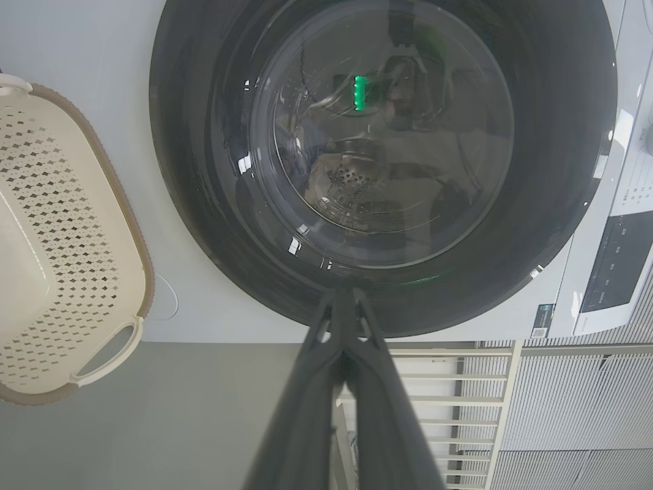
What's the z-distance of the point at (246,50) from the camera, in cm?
34.3 cm.
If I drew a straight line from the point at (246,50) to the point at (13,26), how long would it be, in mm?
278 mm.
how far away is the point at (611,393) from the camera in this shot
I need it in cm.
152.7 cm.
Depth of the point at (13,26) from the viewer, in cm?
38.4 cm.
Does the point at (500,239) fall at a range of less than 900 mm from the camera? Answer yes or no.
Yes.
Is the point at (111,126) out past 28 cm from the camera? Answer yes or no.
Yes.
